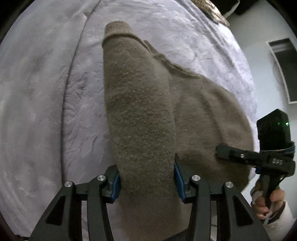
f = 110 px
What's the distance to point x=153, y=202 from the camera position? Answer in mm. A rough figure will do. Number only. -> 89
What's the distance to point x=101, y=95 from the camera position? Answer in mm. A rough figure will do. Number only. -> 134
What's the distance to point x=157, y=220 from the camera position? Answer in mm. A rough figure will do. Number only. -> 88
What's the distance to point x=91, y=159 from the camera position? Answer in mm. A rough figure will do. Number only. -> 122
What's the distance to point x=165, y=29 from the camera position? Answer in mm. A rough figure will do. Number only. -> 190
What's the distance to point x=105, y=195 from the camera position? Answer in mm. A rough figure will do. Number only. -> 62
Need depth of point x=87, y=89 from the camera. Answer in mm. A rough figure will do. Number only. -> 127
